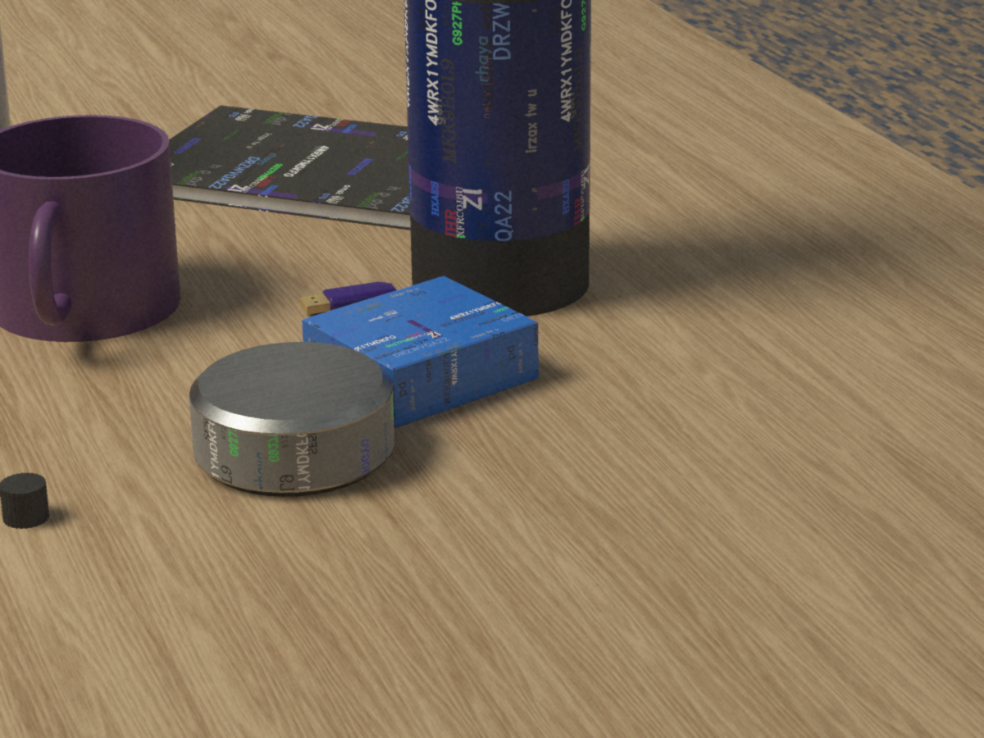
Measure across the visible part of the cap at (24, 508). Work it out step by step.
Actual span: about 2.3 cm
Edges: (21, 473), (27, 528)
Apparent span = sqrt((27 - 21)^2 + (528 - 473)^2) = 55 px
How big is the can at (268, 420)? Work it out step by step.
Actual span: about 8.3 cm
Edges: (191, 424), (393, 414)
Apparent span = sqrt((393 - 191)^2 + (424 - 414)^2) = 202 px
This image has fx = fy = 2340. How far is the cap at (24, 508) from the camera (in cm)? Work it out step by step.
Depth = focal length * actual span / apparent span = 2340 * 2.3 / 55 = 97.9 cm
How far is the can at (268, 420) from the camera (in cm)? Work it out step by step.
Depth = focal length * actual span / apparent span = 2340 * 8.3 / 202 = 96.1 cm
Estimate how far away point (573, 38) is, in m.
1.080
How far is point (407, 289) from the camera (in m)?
1.081
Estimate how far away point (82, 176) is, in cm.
106.9
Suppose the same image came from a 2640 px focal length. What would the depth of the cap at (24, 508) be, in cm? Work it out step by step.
Depth = focal length * actual span / apparent span = 2640 * 2.3 / 55 = 110.4 cm
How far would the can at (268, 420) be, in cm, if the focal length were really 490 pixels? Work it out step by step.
Depth = focal length * actual span / apparent span = 490 * 8.3 / 202 = 20.1 cm
